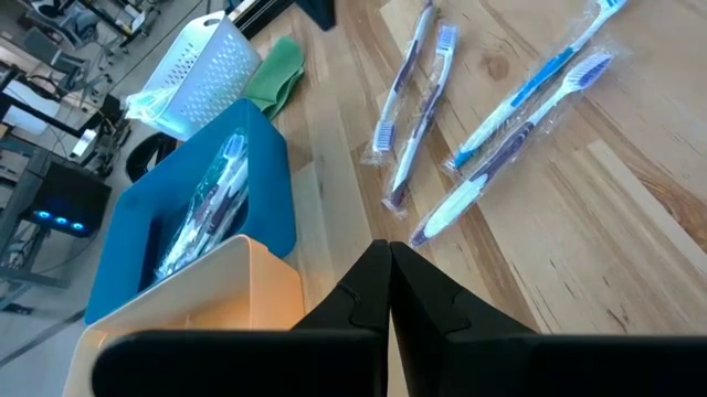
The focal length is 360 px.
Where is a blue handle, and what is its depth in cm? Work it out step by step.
Location: (558, 61)
Opposite edges: (513, 106), (571, 48)
Span in pixels = sqrt((571 - 513)**2 + (106 - 48)**2) = 82 px
Real span ~ 6.1 cm
Depth = focal length * real span / span in pixels = 360 * 6.1 / 82 = 26.8 cm
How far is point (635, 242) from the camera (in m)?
0.19
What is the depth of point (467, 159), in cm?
27.7
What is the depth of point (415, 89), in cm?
34.5
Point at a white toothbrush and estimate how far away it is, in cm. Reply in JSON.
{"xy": [447, 31], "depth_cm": 33.4}
